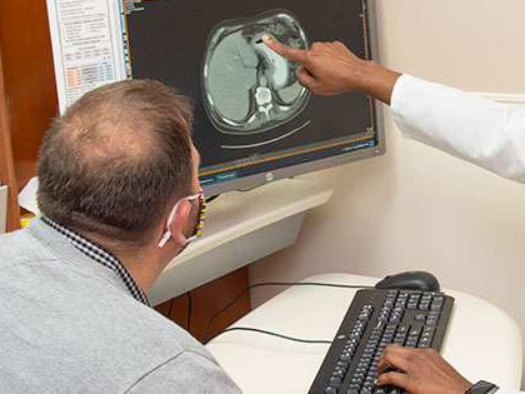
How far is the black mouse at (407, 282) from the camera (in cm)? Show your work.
Opposite edges: (374, 285), (440, 288)
Real size: about 12.7 cm
Apparent size = sqrt((440 - 374)^2 + (288 - 285)^2) = 66 px
Focal length: about 840 px
Distance = focal length * real size / apparent size = 840 * 12.7 / 66 = 161.6 cm
